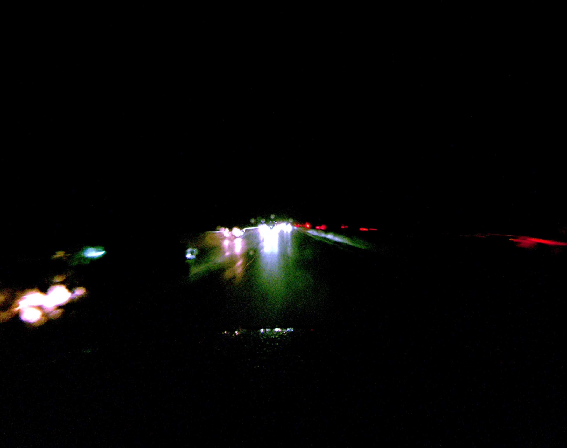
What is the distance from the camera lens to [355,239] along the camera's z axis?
1021 cm

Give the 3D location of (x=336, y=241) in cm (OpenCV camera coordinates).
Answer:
(358, 103, 1384)

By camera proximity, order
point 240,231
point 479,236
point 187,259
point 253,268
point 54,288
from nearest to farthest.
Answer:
point 54,288 → point 187,259 → point 253,268 → point 479,236 → point 240,231

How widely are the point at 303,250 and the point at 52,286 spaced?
9876 millimetres

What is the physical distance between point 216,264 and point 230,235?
19.4 m

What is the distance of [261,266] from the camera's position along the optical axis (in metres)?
7.90

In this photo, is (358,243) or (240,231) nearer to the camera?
(358,243)

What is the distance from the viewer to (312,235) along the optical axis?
82.8 feet

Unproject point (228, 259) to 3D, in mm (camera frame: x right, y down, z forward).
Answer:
(-2805, 1630, 9895)

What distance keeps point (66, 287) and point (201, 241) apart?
780 inches

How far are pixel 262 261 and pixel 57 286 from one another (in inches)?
256

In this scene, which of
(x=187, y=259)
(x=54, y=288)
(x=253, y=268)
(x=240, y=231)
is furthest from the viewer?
(x=240, y=231)

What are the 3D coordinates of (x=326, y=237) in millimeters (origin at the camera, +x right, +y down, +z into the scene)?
(3600, 1002, 17195)

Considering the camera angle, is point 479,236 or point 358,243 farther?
point 479,236

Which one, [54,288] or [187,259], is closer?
[54,288]

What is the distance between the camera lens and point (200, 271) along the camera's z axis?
7299 millimetres

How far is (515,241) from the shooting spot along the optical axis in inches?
552

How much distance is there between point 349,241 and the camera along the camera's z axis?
10.9 meters

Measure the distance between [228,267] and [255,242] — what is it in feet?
34.3

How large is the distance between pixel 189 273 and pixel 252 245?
34.3 feet

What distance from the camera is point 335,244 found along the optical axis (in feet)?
44.9

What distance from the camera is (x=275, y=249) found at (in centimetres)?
1315

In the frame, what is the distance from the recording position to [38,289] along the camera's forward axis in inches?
119
